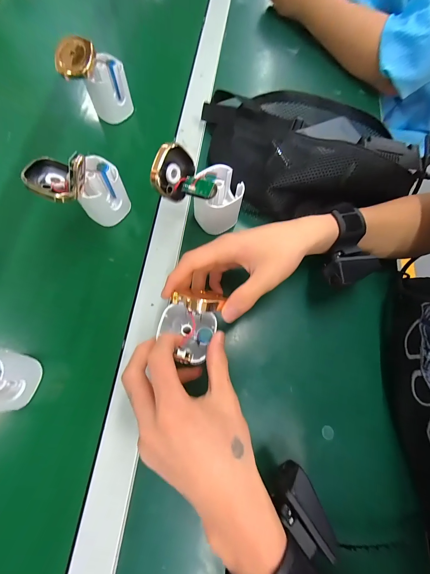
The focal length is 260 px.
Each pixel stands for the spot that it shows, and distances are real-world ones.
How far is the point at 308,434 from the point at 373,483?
0.07m

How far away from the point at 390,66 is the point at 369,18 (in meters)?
0.11

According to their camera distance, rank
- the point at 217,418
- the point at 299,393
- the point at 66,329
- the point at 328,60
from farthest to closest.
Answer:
the point at 66,329 → the point at 328,60 → the point at 299,393 → the point at 217,418

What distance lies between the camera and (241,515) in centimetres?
17.6

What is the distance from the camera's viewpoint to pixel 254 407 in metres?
0.29

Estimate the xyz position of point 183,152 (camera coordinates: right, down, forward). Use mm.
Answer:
(-34, -143, 273)

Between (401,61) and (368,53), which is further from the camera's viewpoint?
(368,53)

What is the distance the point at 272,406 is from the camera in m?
0.30

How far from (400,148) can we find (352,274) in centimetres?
18.9

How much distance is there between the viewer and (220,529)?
0.586ft

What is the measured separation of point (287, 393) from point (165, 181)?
0.28 metres

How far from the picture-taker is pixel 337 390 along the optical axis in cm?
30.6

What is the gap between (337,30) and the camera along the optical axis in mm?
468

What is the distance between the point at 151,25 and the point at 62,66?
1.20m

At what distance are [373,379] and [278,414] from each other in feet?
0.40

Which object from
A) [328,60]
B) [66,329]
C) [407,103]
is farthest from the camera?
[66,329]

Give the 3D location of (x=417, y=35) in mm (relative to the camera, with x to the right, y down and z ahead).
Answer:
(301, -372, 378)

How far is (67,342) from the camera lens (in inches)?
37.78

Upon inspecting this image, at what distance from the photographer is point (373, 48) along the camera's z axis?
0.46 metres

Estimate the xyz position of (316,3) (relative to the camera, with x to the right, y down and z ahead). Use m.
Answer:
(0.180, -0.504, 0.454)

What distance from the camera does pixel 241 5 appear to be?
51.9 centimetres

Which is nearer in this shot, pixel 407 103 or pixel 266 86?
pixel 266 86

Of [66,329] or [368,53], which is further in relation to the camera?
[66,329]
